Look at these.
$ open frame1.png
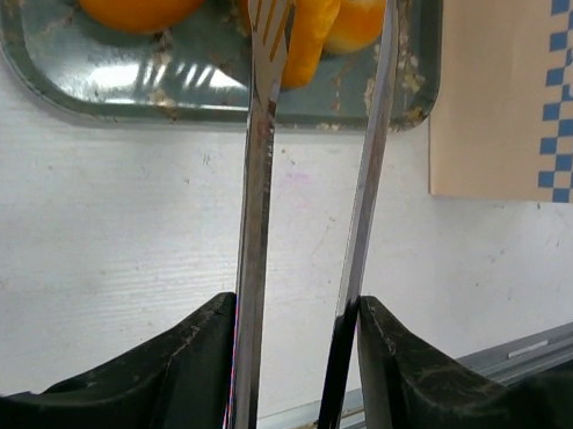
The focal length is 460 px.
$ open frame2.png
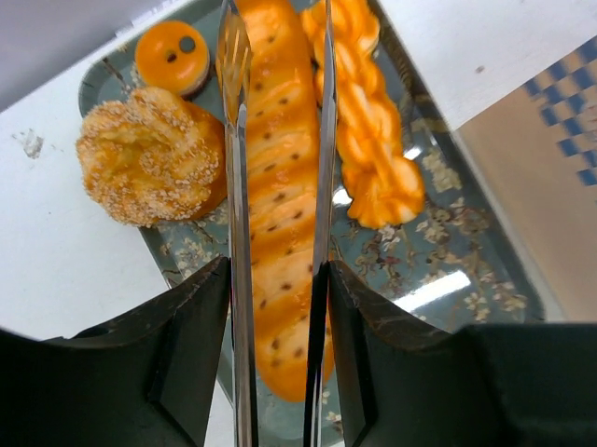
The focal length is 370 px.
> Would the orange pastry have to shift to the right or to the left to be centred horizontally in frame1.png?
right
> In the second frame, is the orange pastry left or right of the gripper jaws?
left
